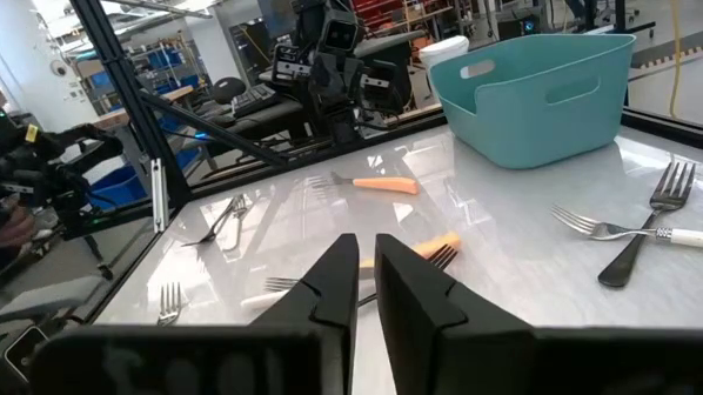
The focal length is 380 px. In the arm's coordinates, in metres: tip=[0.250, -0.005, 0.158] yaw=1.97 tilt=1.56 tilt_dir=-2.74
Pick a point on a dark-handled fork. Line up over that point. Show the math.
Dark-handled fork: pixel (670, 195)
Where the gripper would land: below the picture
Gap right in the picture: about 0.263 m
Gap up in the picture: about 0.225 m
Picture right, in the arm's axes = (cos(yaw), sin(yaw)) = (cos(1.97), sin(1.97)) = (-0.389, 0.921)
Picture up, in the arm's axes = (-sin(yaw), cos(yaw)) = (-0.921, -0.389)
Move = gap right * picture right + gap up * picture up = 0.263 * (-0.389, 0.921) + 0.225 * (-0.921, -0.389) = (-0.310, 0.155) m
Goal = tip + move = (0.250, -0.005) + (-0.310, 0.155) = (-0.060, 0.150) m
Length of the move = sqrt((-0.310)^2 + 0.155^2) = 0.347 m
Lined up before moving (within 0.02 m)? 0.347 >= 0.02, so no
